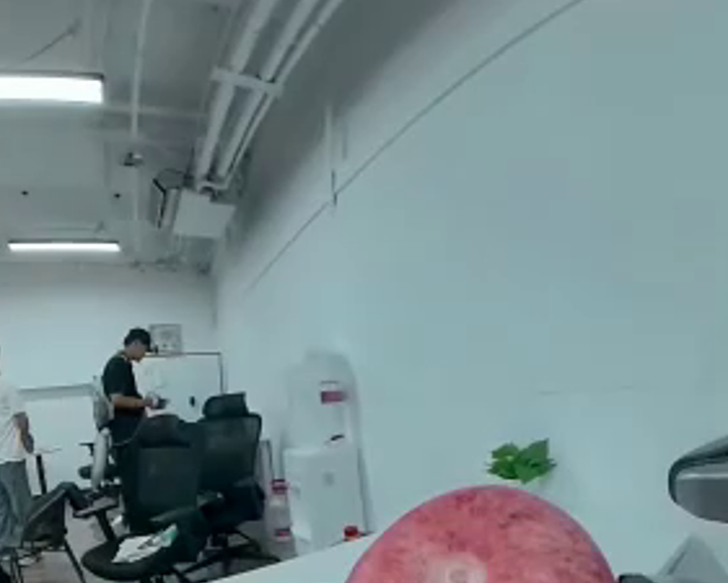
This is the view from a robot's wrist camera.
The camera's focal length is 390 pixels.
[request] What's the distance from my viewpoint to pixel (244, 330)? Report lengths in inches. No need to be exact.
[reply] Roughly 164 inches.
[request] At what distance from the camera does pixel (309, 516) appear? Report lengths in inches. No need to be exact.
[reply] Roughly 63 inches.
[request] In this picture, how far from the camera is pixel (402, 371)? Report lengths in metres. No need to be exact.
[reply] Roughly 1.52 metres.
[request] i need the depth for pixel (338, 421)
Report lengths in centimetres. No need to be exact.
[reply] Roughly 187 centimetres.
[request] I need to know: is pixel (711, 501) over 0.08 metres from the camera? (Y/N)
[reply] Y.
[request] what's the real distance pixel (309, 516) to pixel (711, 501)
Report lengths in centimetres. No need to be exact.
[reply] Roughly 181 centimetres.
